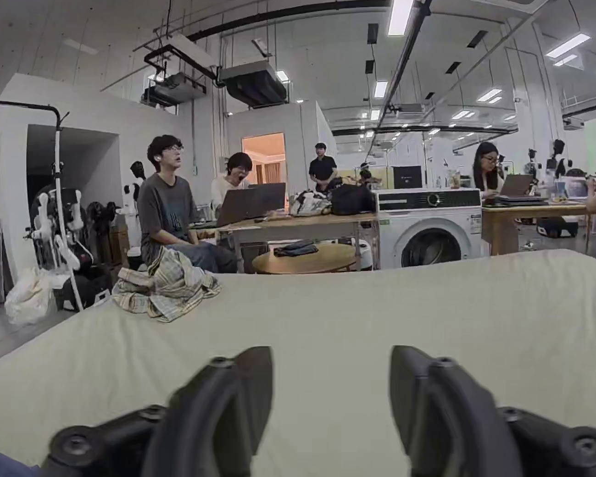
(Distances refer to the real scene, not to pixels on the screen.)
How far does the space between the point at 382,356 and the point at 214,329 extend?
38.9 cm

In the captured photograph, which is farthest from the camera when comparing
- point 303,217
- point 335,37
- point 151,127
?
point 335,37

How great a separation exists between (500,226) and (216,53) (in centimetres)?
630.5

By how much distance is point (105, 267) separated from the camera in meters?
2.332

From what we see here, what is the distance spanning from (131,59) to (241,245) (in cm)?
563.8

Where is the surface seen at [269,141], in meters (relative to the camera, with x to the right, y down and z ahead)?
(-0.761, -2.428, 6.277)

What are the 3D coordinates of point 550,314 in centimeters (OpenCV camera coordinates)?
(57.0, 18.2, 39.0)

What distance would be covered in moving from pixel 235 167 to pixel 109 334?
167.8 cm

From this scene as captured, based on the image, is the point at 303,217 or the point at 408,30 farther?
the point at 408,30

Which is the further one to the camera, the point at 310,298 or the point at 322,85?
the point at 322,85

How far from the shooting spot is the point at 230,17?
419.0 centimetres

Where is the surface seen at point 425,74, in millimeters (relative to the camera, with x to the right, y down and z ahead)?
(3960, -5341, 6643)

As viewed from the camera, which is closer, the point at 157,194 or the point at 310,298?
the point at 310,298

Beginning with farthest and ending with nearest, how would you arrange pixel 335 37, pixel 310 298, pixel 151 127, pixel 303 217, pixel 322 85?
1. pixel 322 85
2. pixel 335 37
3. pixel 151 127
4. pixel 303 217
5. pixel 310 298

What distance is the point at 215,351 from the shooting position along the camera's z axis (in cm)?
49.9

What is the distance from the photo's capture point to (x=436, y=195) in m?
1.192

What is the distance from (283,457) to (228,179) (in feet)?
6.741

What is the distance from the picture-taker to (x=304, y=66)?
670.4cm

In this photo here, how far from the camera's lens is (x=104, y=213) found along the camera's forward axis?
11.550ft

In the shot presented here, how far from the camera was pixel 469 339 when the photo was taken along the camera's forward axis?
16.34 inches

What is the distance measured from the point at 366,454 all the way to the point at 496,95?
852.4 centimetres

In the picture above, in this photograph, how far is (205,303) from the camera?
760 millimetres

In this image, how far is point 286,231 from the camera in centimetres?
148.8
